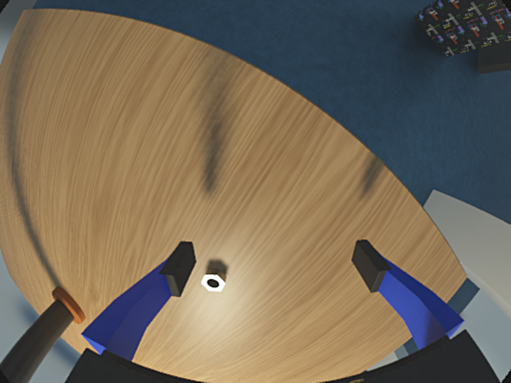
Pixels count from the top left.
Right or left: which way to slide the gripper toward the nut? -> left
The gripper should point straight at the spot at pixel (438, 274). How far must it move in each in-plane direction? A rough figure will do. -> 0.25 m right, then 0.09 m down
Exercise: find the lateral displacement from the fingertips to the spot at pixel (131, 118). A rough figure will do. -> 0.12 m left
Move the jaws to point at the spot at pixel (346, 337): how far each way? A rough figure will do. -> 0.11 m right, then 0.18 m down
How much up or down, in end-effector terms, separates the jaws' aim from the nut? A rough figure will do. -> 0.06 m down
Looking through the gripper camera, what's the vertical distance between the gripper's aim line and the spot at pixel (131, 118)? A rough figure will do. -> 0.10 m up
